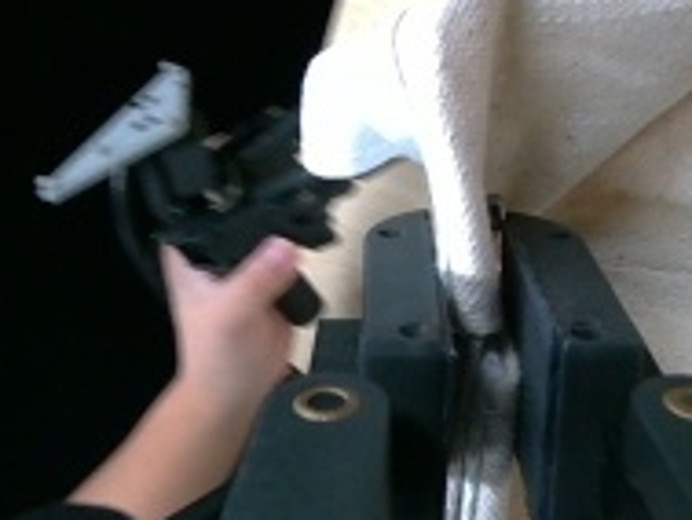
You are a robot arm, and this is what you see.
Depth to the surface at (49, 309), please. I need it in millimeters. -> 1260 mm.
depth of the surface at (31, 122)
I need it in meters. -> 1.180 m.
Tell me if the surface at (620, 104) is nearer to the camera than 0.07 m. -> No.
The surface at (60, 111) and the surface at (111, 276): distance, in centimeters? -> 26.8 cm.
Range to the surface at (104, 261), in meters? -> 1.276 m.
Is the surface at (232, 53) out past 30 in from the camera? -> Yes.
